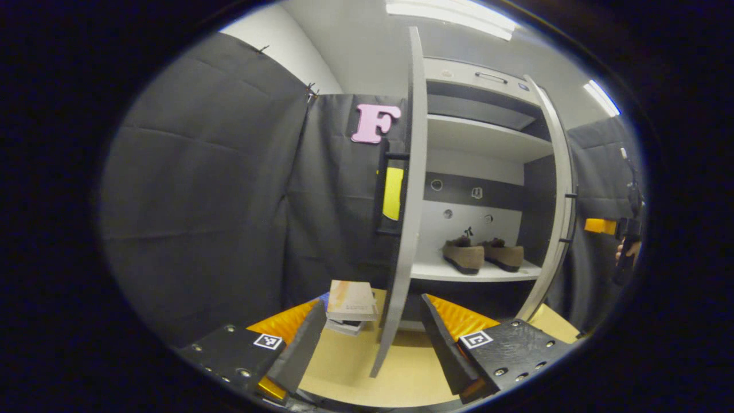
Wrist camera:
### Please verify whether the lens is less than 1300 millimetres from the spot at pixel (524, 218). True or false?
True.

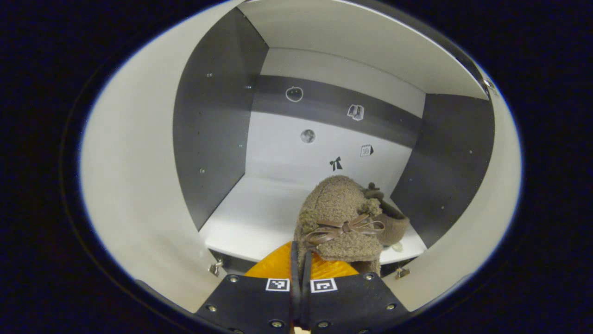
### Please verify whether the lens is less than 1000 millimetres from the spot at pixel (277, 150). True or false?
True.

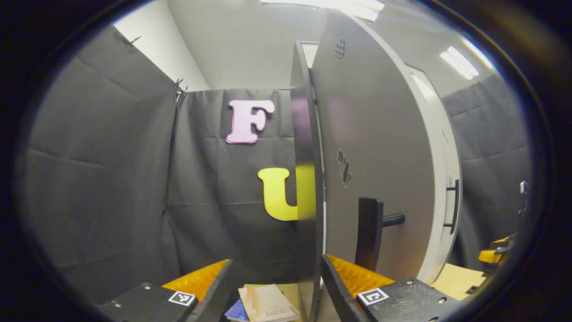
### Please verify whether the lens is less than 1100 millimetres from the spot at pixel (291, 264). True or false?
True.

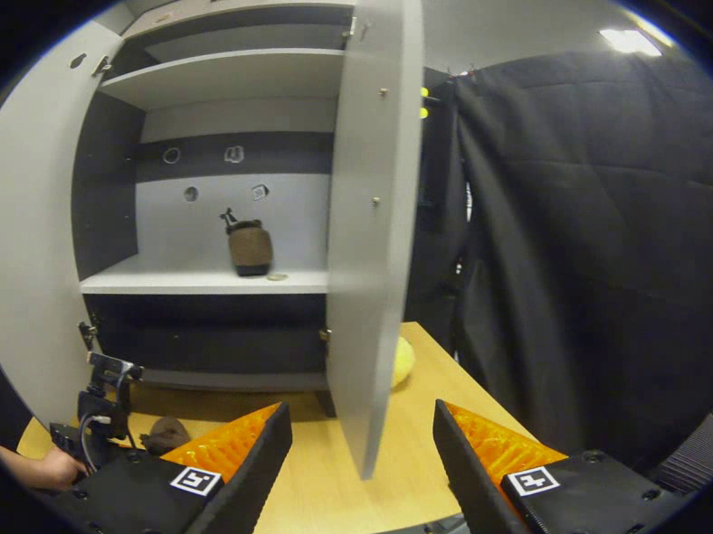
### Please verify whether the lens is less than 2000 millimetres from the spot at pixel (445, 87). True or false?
True.

